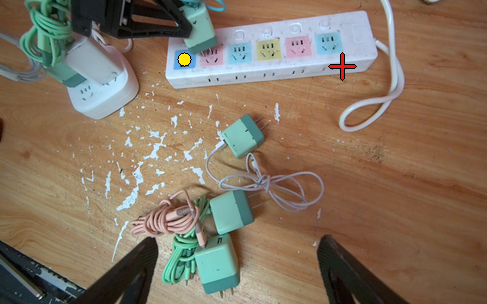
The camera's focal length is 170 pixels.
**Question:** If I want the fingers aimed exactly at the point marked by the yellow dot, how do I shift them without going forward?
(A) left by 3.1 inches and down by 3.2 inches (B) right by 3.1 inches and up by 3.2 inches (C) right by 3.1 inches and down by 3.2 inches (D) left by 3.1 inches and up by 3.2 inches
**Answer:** D

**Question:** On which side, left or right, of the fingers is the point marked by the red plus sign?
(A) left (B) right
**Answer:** B

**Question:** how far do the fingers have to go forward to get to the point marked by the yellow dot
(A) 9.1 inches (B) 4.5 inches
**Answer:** A

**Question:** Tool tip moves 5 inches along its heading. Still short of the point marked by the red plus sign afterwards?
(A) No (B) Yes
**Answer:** B

